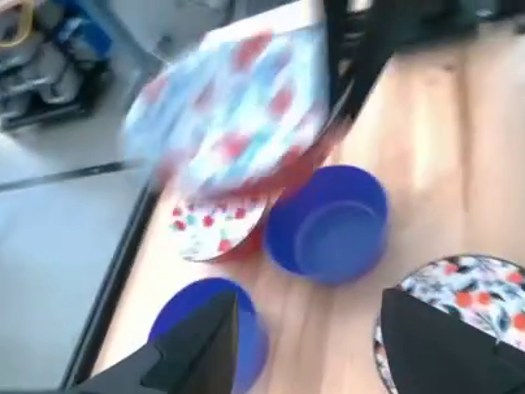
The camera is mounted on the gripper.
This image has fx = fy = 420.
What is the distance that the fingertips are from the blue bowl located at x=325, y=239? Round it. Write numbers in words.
Thirty-two centimetres.
